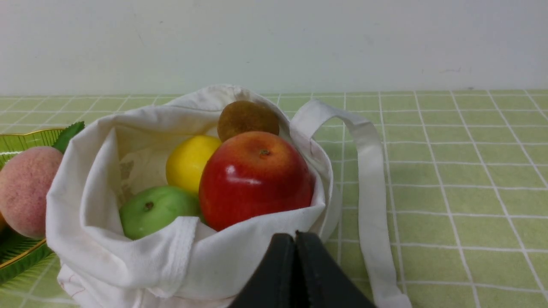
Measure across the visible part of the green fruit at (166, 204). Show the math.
Actual size ~ 5.1 cm
Edge pixels: (121, 222), (192, 195)
Size in the image = sqrt((192 - 121)**2 + (222 - 195)**2) = 76 px
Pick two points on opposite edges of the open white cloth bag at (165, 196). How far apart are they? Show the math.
Actual size ~ 26.3 cm
Edge pixels: (47, 196), (385, 196)
Size in the image = 385 - 47 = 338 px
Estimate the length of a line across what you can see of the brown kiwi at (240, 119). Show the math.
Actual size ~ 4.8 cm
Edge pixels: (218, 122), (277, 115)
Size in the image = sqrt((277 - 218)**2 + (122 - 115)**2) = 59 px
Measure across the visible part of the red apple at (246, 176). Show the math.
Actual size ~ 7.4 cm
Edge pixels: (199, 190), (304, 161)
Size in the image = sqrt((304 - 199)**2 + (190 - 161)**2) = 109 px
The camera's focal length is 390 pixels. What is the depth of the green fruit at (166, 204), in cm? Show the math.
Depth = focal length * actual size / size in the image = 390 * 5.1 / 76 = 26.2 cm
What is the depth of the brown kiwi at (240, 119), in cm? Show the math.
Depth = focal length * actual size / size in the image = 390 * 4.8 / 59 = 31.7 cm
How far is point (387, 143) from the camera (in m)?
0.457
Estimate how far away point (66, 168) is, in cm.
26.0
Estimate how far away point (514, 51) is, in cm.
52.1
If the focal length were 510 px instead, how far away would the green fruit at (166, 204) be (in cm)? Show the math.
Depth = focal length * actual size / size in the image = 510 * 5.1 / 76 = 34.2 cm
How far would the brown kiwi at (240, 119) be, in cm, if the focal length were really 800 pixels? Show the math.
Depth = focal length * actual size / size in the image = 800 * 4.8 / 59 = 65.1 cm
